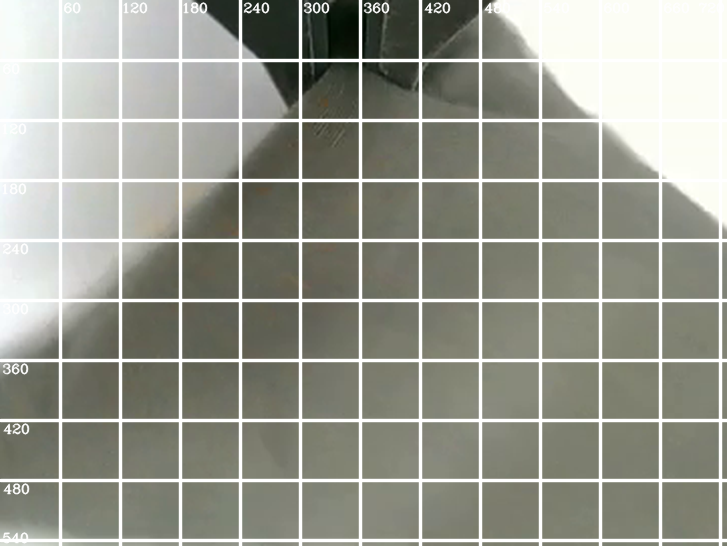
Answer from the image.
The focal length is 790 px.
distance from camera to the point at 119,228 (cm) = 26.0
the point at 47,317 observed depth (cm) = 25.1
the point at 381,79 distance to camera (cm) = 11.6
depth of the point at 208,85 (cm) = 27.2
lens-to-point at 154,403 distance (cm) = 20.5
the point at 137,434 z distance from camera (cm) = 20.6
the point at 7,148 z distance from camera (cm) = 24.5
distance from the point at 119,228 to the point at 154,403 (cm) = 7.8
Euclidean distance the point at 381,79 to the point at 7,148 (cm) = 17.4
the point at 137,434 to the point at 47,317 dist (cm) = 6.8
